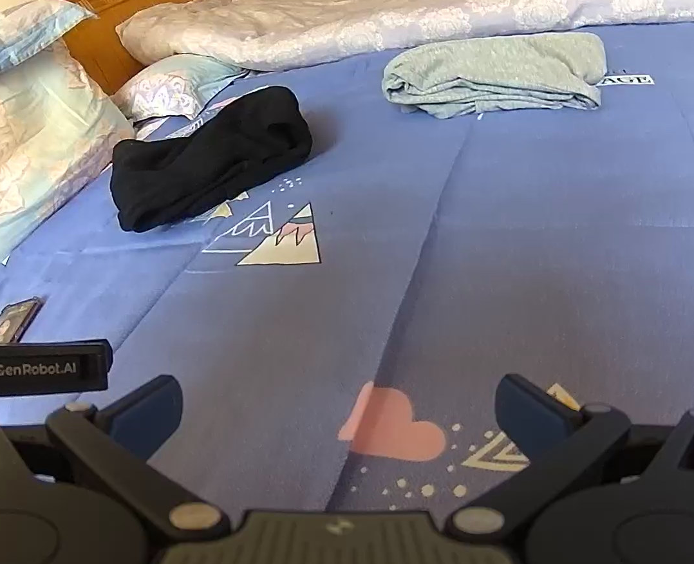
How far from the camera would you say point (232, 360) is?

Point (232, 360) sits about 0.344 meters away.

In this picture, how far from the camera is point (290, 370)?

0.321 meters from the camera.

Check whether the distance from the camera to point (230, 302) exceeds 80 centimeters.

no

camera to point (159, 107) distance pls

About 1.007 meters.

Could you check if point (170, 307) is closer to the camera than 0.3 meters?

no

